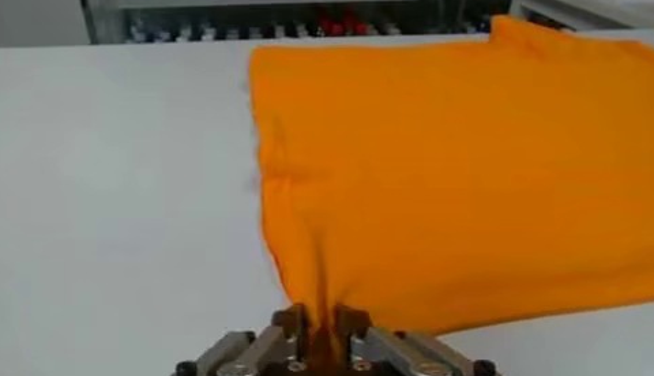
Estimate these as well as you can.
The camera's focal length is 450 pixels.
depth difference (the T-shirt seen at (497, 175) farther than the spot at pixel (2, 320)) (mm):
139
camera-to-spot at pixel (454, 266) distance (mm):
276
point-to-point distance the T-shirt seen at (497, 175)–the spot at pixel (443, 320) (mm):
160
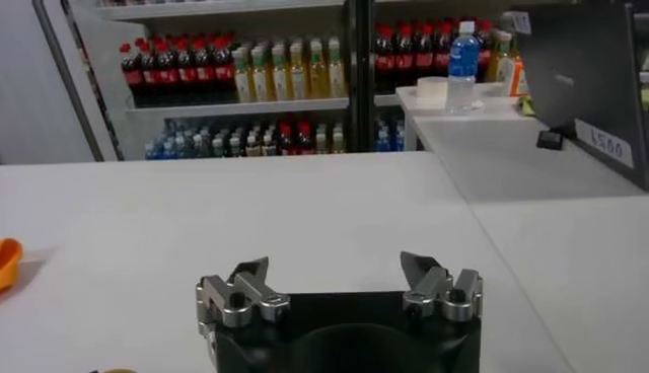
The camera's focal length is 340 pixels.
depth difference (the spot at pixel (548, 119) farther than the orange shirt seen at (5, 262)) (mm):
304
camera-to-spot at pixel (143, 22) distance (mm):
1445
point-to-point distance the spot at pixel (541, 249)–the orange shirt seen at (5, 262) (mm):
602
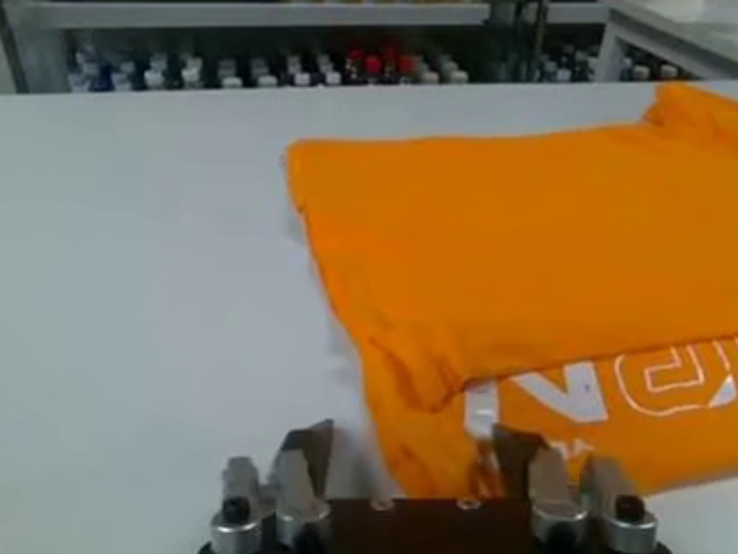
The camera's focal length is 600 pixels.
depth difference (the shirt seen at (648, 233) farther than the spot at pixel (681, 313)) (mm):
72
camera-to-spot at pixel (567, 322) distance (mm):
298
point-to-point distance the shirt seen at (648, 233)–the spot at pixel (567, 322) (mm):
123
